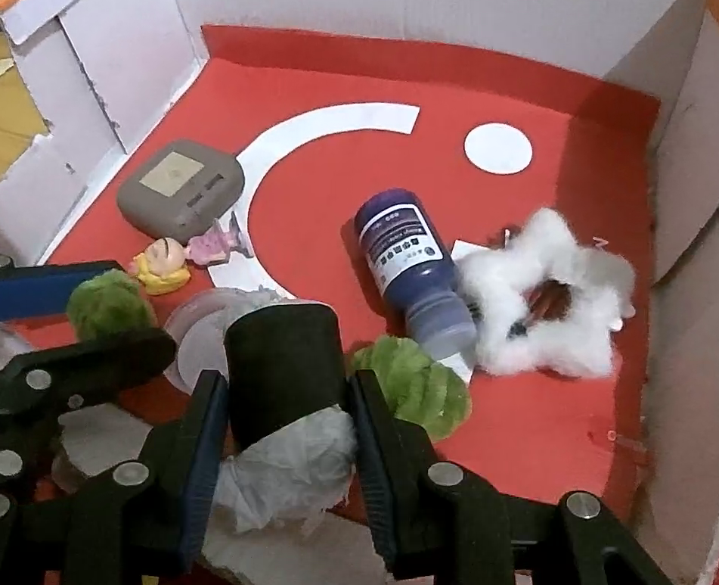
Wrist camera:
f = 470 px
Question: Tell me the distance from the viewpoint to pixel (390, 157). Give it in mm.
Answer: 207mm

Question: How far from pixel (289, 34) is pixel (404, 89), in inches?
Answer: 2.7in

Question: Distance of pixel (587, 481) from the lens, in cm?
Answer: 12.4cm

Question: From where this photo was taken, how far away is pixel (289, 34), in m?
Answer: 0.223m

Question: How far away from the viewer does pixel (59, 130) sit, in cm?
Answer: 17.9cm

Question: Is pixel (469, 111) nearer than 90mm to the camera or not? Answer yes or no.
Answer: no

